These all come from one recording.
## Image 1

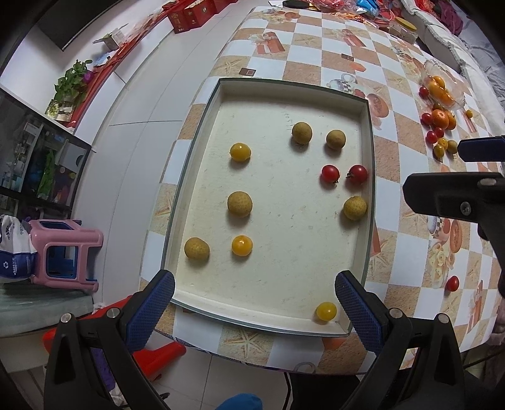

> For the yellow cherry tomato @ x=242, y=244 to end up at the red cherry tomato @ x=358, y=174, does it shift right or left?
right
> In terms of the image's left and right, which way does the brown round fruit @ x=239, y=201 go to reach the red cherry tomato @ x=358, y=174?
right
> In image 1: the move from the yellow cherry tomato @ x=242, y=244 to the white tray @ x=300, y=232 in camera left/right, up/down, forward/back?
6.2 cm to the right, then 1.0 cm up, then 1.2 cm forward
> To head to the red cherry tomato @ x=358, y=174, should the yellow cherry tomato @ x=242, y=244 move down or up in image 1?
up
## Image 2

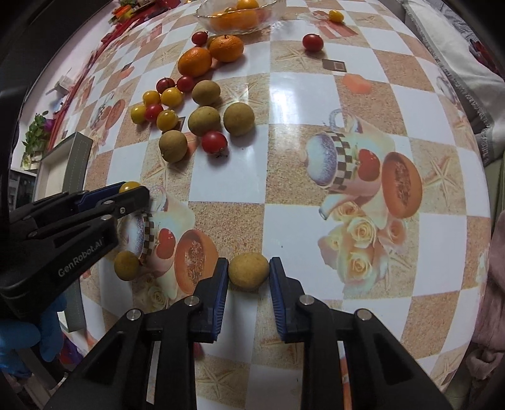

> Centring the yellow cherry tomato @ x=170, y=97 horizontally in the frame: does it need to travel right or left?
right
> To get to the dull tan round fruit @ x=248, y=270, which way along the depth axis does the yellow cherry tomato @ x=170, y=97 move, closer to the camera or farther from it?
closer
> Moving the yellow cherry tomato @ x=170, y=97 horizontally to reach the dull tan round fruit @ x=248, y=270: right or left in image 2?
right
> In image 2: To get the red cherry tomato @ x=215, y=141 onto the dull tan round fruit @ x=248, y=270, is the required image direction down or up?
down
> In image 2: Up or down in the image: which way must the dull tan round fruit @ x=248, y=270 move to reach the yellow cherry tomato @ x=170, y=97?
up
